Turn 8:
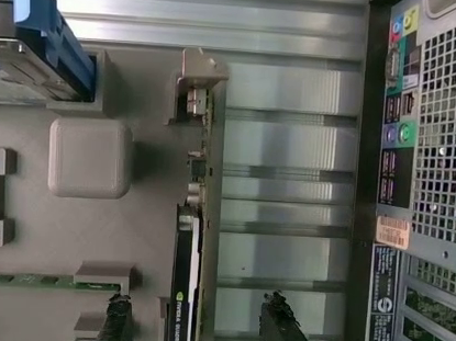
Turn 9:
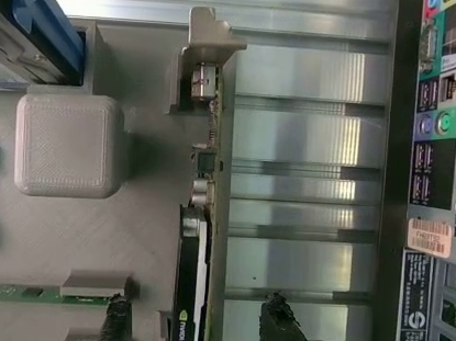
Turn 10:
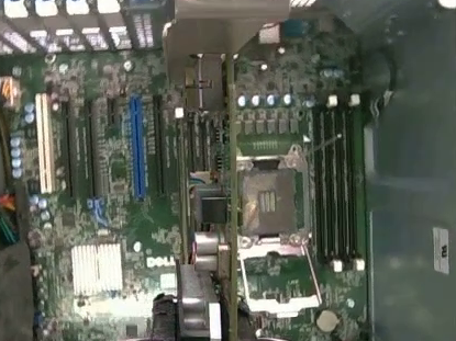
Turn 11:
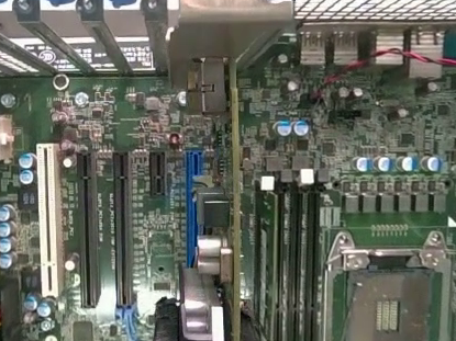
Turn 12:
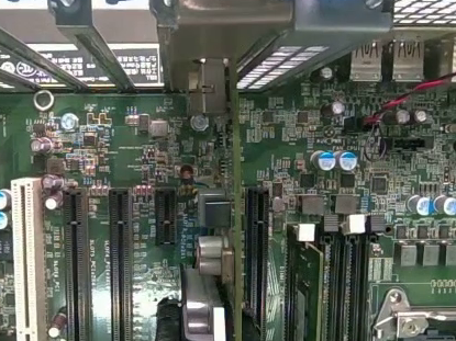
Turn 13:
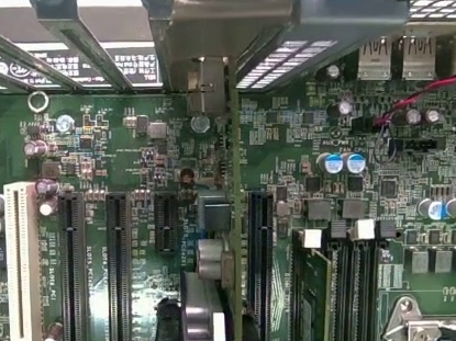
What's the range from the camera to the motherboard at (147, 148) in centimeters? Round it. 19
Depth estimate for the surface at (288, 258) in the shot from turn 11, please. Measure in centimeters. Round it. 26
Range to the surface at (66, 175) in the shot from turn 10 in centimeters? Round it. 38
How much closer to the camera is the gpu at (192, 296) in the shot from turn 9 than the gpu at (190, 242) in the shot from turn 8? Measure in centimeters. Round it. 4
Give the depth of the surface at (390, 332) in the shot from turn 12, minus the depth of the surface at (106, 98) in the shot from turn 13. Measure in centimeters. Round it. 3
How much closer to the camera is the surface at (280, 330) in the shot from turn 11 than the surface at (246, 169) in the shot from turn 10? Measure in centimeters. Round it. 14
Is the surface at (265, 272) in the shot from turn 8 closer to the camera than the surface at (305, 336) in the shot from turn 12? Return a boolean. False
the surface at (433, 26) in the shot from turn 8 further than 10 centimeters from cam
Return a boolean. True
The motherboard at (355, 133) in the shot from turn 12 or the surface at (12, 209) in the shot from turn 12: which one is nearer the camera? surface at (12, 209) in the shot from turn 12
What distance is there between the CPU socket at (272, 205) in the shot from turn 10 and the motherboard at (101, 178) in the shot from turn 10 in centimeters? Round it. 16
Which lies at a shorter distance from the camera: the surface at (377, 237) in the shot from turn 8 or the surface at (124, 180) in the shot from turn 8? surface at (124, 180) in the shot from turn 8
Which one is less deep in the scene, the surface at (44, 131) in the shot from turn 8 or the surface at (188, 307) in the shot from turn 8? surface at (188, 307) in the shot from turn 8
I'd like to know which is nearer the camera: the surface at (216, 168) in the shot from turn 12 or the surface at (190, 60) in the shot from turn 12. surface at (190, 60) in the shot from turn 12
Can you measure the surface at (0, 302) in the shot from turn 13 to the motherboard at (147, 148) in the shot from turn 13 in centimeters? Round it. 10
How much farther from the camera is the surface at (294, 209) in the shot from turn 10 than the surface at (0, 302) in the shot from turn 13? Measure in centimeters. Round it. 22
